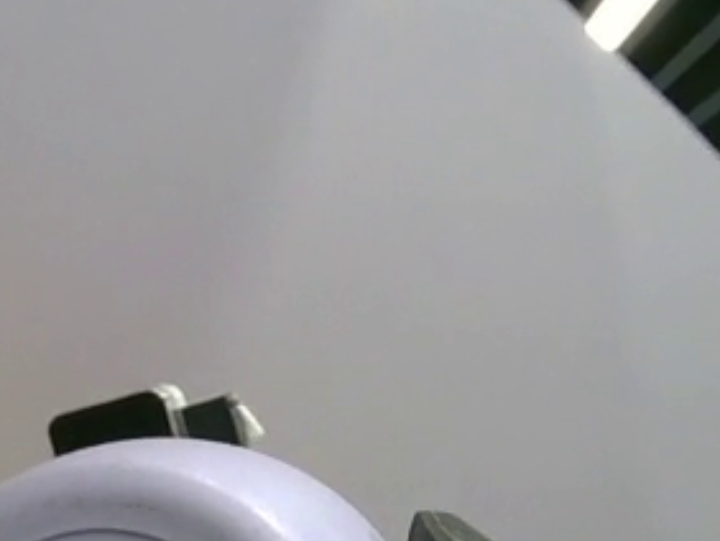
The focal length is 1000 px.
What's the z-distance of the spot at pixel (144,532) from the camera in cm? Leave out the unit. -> 10.9
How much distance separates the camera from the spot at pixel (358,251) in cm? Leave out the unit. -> 85.7
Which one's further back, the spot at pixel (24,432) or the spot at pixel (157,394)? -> spot at pixel (24,432)
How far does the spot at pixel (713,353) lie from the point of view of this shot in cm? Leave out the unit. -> 85.3
